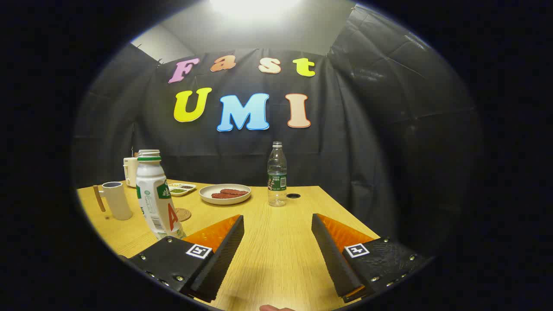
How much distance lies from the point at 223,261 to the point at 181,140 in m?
0.946

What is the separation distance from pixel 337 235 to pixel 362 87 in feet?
3.427

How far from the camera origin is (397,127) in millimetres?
619

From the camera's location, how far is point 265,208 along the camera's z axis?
1.328 feet

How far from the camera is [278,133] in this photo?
818 millimetres

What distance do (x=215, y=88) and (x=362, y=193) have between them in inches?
48.37

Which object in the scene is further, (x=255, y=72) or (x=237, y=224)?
(x=255, y=72)

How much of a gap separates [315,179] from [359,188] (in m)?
0.292

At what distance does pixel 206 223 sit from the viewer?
0.274 meters

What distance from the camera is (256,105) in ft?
2.621

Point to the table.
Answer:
[276, 242]

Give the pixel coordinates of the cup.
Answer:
(116, 200)

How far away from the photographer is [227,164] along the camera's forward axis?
0.799 metres

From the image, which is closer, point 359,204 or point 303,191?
point 303,191

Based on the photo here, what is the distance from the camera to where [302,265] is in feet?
0.517

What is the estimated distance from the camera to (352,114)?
2.567ft

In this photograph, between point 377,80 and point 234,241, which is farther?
point 377,80

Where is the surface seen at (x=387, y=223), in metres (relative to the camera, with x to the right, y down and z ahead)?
(0.686, 0.454, 0.606)

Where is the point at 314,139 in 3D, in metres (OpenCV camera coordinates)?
(0.215, -0.153, 0.834)
